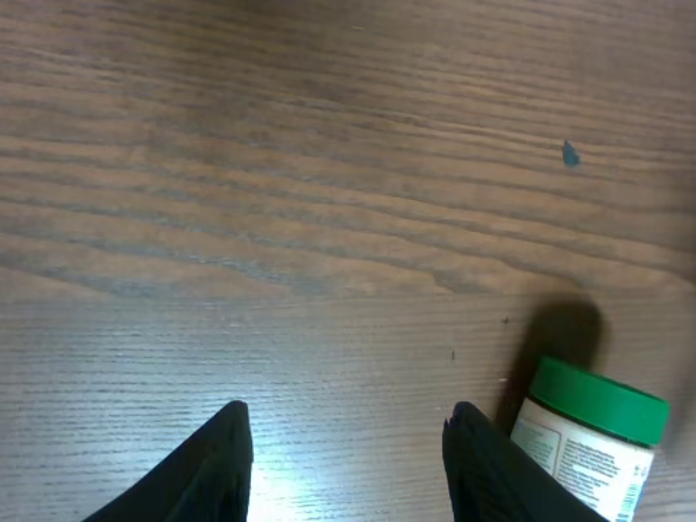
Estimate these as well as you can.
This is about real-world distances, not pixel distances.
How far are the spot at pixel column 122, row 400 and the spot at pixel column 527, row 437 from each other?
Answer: Around 0.209m.
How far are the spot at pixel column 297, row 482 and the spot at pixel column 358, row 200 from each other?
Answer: Around 0.155m.
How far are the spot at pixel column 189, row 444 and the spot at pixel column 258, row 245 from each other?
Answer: Around 0.169m.
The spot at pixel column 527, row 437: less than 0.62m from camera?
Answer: yes
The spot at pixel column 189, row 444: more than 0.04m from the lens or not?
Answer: yes
